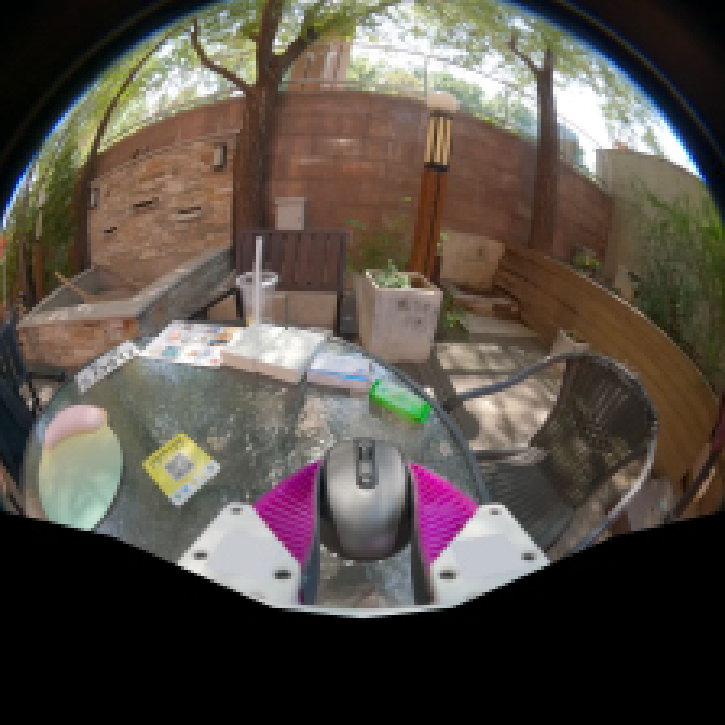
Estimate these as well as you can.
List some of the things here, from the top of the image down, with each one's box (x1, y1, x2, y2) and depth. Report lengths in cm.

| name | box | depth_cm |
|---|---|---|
| wooden lamp post | [408, 91, 456, 278] | 195.8 |
| brown wooden bench | [194, 230, 350, 333] | 112.0 |
| stone planter | [356, 269, 443, 362] | 174.7 |
| black wicker chair | [443, 353, 657, 553] | 63.6 |
| white tissue pack | [307, 353, 372, 392] | 44.7 |
| green plastic box | [369, 379, 430, 424] | 41.4 |
| yellow QR code card | [142, 434, 220, 505] | 27.3 |

